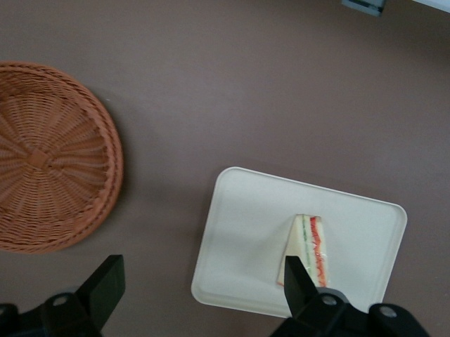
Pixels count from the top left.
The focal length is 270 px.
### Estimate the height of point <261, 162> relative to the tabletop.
0.000 m

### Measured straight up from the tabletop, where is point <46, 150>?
0.016 m

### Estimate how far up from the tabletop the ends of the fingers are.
0.329 m

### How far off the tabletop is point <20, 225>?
0.022 m

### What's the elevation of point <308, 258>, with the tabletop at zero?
0.059 m

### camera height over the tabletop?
0.486 m

